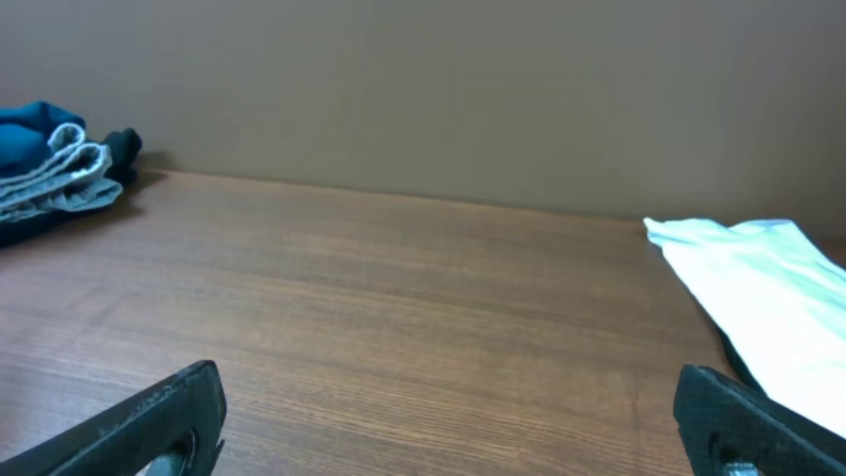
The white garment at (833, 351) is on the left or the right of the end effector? Right for the white garment at (833, 351).
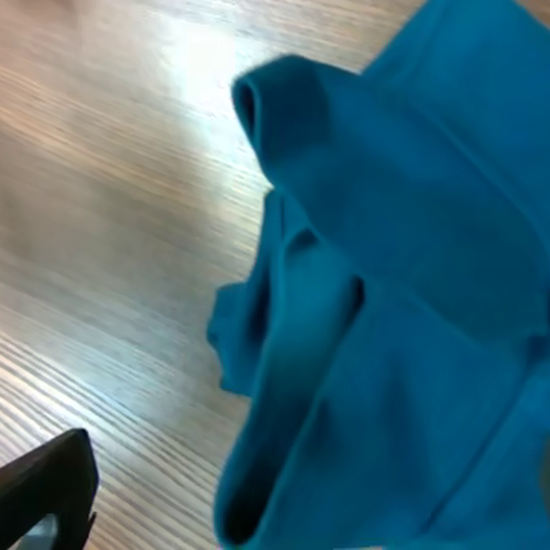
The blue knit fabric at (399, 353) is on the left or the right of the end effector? Right for the blue knit fabric at (399, 353).
